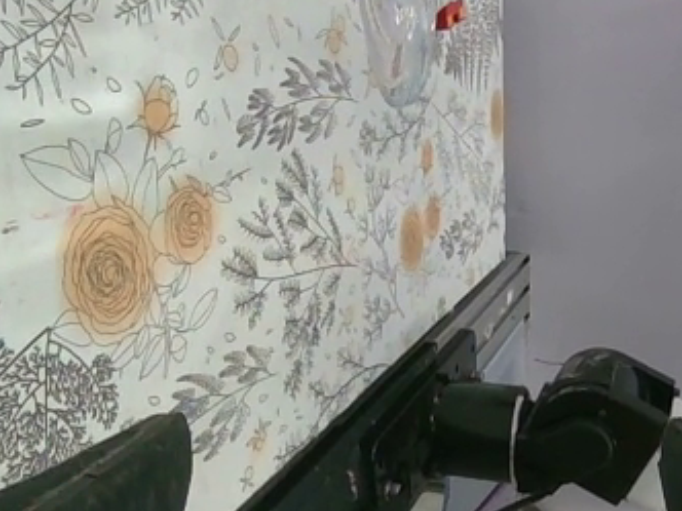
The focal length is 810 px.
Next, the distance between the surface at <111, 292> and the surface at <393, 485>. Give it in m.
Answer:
That's roughly 0.250 m.
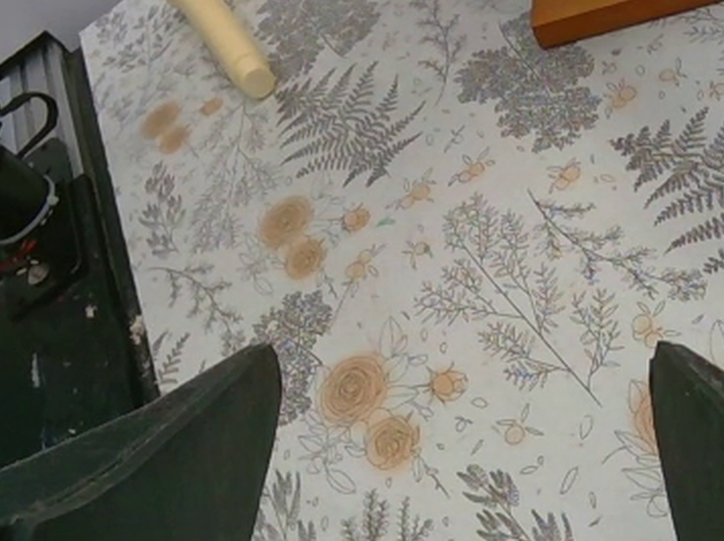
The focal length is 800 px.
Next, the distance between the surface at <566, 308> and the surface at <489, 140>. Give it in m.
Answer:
That's roughly 0.134 m.
